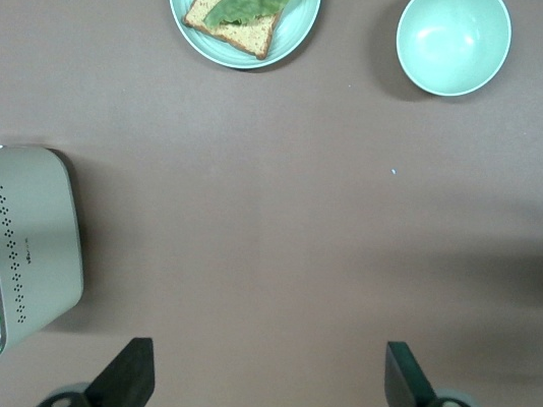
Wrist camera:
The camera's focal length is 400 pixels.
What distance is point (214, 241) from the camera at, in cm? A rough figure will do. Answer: Point (214, 241) sits about 59 centimeters away.
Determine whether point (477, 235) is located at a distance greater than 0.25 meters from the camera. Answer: yes
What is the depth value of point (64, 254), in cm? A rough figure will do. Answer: Estimated at 56 centimeters.
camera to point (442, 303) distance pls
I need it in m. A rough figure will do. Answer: About 0.57 meters.
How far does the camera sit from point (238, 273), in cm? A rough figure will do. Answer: 60 centimeters or so.
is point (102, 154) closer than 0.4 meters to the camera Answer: no
